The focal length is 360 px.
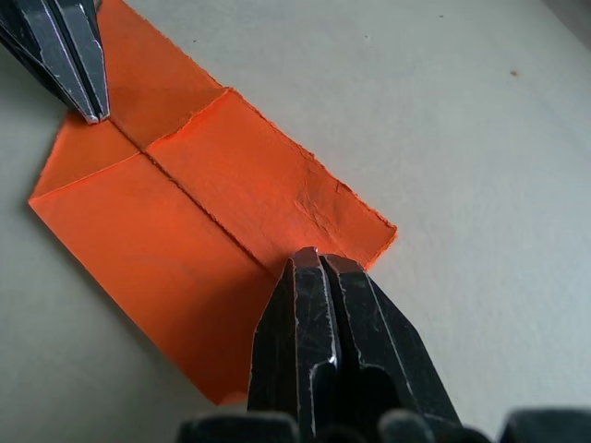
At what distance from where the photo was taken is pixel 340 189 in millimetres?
120

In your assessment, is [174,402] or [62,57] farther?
[62,57]

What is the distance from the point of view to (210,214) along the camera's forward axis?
0.360 feet

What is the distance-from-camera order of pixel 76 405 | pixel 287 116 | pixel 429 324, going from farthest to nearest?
pixel 287 116, pixel 429 324, pixel 76 405

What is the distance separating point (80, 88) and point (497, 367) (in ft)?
0.482

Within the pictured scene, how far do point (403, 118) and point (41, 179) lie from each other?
0.123 m

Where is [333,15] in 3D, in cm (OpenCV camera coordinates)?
(1.7, -9.0, 15.9)

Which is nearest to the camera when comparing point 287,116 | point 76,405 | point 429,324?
point 76,405

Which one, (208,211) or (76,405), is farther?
(208,211)

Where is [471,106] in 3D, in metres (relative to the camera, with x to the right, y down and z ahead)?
(0.072, -0.046, 0.149)

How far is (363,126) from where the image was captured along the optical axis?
13.4 cm

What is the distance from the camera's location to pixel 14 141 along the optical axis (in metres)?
0.107

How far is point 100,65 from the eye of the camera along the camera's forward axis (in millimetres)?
112

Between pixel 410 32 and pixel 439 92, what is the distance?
0.036m

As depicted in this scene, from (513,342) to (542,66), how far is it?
0.448 feet

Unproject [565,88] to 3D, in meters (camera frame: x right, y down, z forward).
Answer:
(0.124, -0.060, 0.166)

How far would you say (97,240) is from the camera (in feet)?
0.326

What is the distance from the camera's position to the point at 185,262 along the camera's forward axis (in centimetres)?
10.2

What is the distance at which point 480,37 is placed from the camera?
17.0 cm

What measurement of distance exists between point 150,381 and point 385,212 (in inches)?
3.26

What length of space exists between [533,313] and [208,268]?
10.0 centimetres

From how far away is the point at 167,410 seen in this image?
0.274 feet

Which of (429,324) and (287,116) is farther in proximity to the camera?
(287,116)
